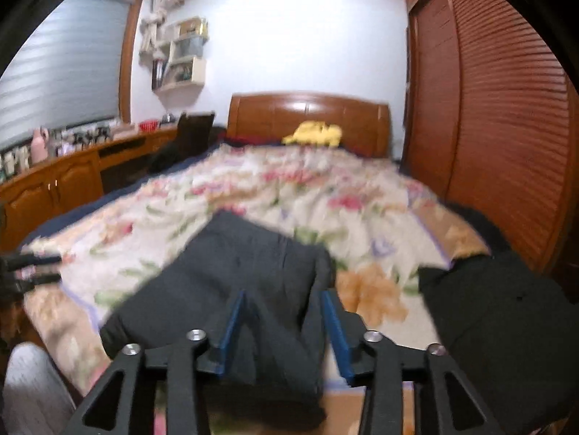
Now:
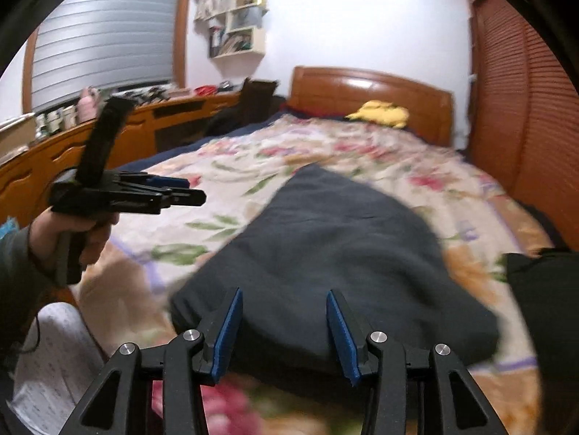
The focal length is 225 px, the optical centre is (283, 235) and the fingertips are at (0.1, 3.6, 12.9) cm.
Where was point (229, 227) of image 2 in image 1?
[150, 273]
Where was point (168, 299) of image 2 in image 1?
[100, 335]
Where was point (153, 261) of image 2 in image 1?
[94, 305]
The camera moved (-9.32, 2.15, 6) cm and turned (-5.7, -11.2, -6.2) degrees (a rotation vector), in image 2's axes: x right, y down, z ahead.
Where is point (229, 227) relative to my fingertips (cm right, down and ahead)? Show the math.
Same point in image 1: (150, 273)
Lens distortion: too large to triangulate
Depth by eye ≈ 37.1 cm
Right of the camera = (x - centre x) · depth / focal length = (229 - 283) · 37.1 / 225 = -8.9 cm
Down from the camera = (y - centre y) · depth / focal length = (227 - 235) · 37.1 / 225 = -1.3 cm
Offset = (right, down, depth) - fingertips = (-8.9, -1.3, 37.1) - (0.1, 3.6, 12.9) = (-9.0, -4.9, 24.2) cm
Is that point where the fingertips would close? no
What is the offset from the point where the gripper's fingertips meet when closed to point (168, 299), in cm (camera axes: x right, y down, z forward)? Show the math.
Same point in image 1: (100, 335)
Lens distortion: too large to triangulate
Depth by eye ≈ 21.7 cm
Right of the camera ≈ -12.6 cm
Down from the camera ≈ 7.0 cm
Offset = (right, down, depth) - fingertips = (-12.6, 7.0, 21.7) - (0.1, 3.6, 12.9) = (-12.7, 3.4, 8.8) cm
Is that point where the fingertips would close? no
